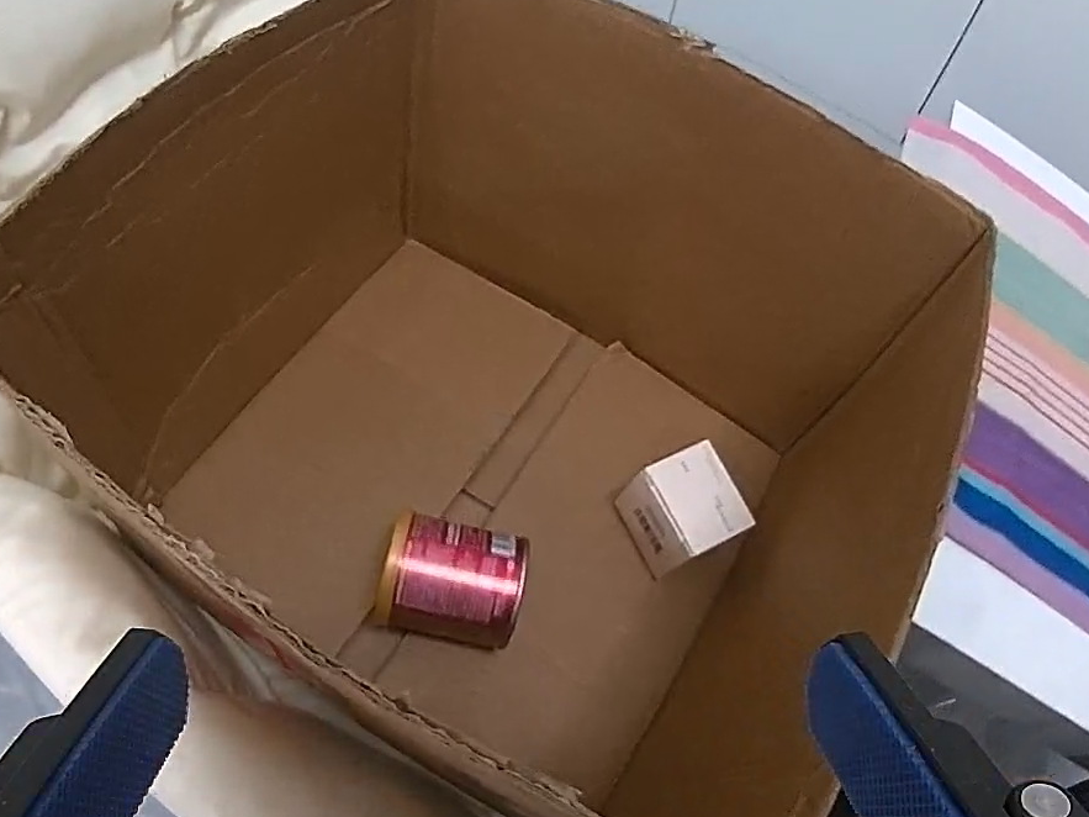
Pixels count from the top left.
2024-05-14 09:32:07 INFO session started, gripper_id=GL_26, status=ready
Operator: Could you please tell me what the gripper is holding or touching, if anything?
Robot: Nothing
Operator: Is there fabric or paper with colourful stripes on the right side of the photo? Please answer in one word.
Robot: Yes
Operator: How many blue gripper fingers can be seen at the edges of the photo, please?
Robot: Two fingers
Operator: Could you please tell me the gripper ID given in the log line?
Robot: GL_26
